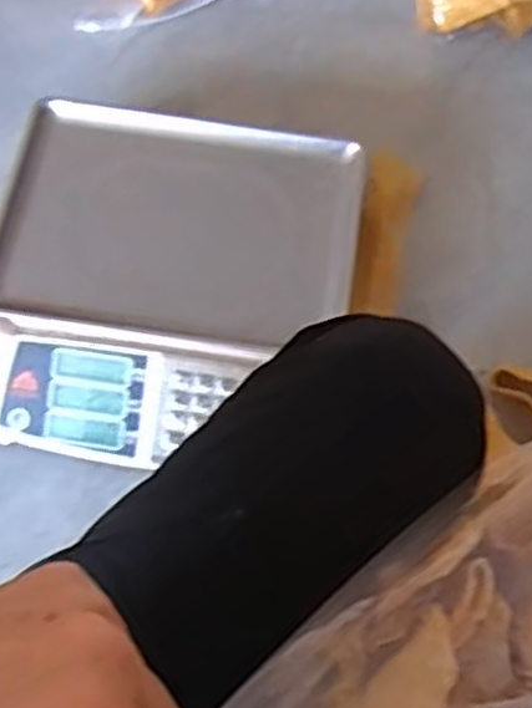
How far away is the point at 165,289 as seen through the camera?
32.05 inches

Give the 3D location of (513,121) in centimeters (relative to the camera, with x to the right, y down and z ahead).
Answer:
(29.2, -27.4, 100.2)

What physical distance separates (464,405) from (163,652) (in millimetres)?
182

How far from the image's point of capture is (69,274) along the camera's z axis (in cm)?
81.3

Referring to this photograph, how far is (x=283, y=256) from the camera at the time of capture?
821 mm

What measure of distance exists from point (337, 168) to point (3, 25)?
18.65 inches

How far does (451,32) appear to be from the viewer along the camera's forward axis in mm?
1023

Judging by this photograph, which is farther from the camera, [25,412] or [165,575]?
[25,412]

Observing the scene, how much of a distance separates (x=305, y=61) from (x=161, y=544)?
2.518ft

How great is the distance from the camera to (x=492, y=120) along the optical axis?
1.000 m

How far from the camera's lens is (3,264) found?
0.807 m

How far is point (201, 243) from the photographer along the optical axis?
2.720ft

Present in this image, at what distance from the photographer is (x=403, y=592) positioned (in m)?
0.402

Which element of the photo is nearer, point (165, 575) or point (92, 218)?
point (165, 575)

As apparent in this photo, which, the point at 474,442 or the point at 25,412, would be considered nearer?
the point at 474,442

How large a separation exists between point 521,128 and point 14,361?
622mm

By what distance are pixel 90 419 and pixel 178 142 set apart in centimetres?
28.5

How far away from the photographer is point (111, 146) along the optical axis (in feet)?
2.840

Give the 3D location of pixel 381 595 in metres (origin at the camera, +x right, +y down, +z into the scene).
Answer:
(0.054, 0.111, 0.403)

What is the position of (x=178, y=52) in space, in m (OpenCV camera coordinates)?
(-0.103, -0.362, 1.044)

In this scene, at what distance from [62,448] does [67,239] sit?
7.77 inches
